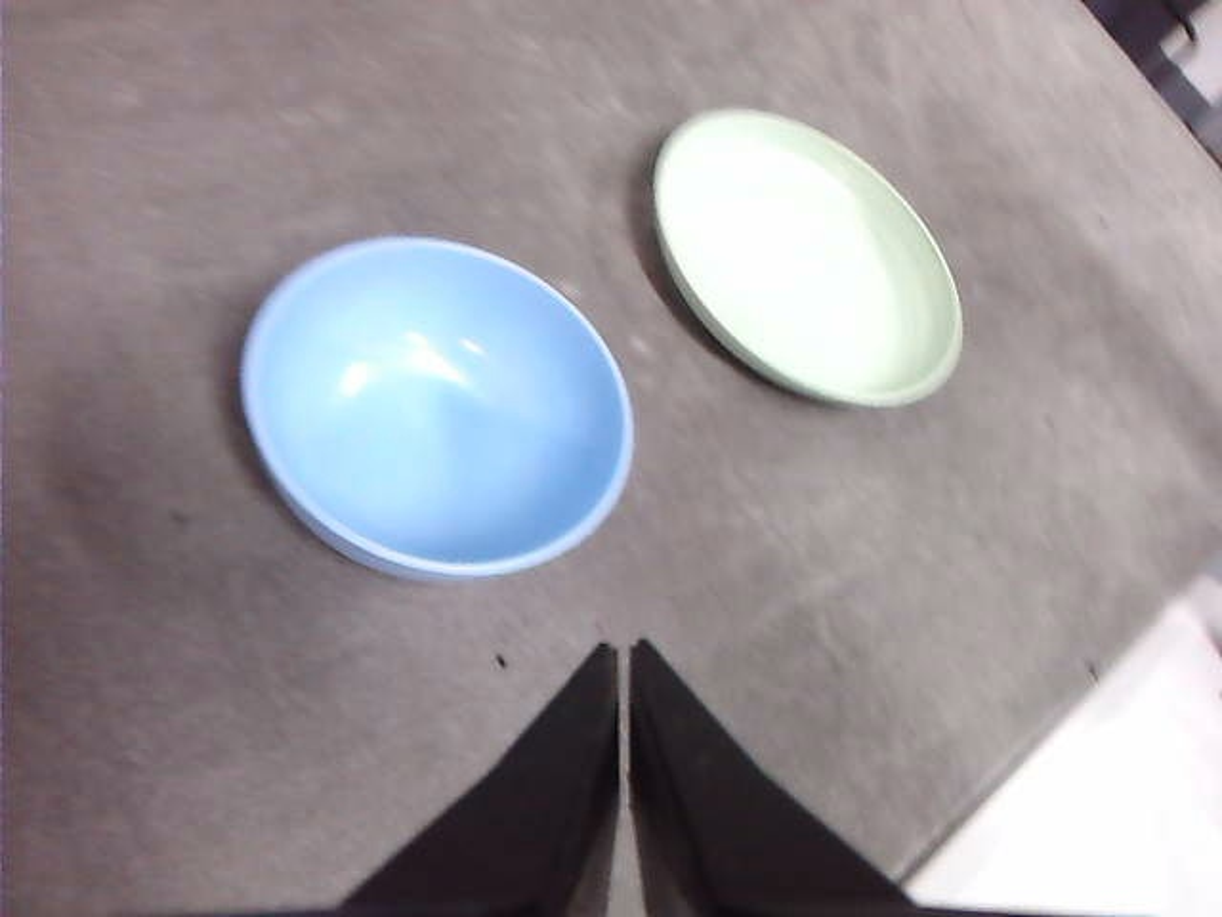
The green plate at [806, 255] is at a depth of 517 mm.
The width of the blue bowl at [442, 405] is 139 mm.
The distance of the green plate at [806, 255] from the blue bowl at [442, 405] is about 265 mm.
